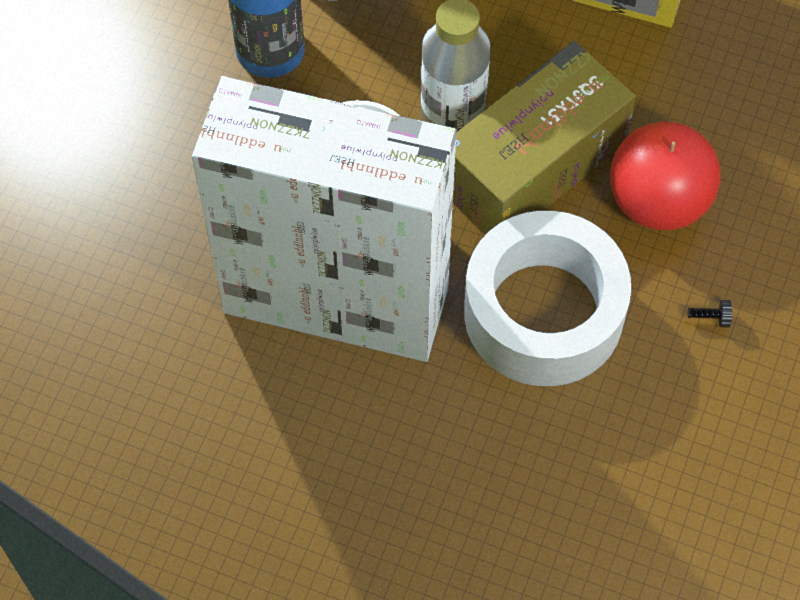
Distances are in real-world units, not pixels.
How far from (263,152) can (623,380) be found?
0.329 m

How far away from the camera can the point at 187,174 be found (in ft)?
4.443

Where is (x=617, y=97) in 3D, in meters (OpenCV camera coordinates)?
(0.154, -0.144, 1.304)

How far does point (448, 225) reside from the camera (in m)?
1.207

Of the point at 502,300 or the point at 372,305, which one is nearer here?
the point at 372,305

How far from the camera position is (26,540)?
80.6 centimetres

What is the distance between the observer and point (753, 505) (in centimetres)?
124.3

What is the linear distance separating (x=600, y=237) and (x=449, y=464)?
0.621 ft

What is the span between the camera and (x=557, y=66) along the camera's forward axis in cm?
131.5

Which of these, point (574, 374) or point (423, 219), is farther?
point (574, 374)

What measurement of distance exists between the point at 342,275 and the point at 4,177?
12.04 inches

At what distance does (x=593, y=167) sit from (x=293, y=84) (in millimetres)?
235

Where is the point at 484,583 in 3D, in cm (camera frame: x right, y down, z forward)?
(5.6, 18.8, 121.9)

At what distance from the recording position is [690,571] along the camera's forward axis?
1.223 m

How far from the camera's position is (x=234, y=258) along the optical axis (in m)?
1.219

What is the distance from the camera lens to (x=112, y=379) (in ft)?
4.210
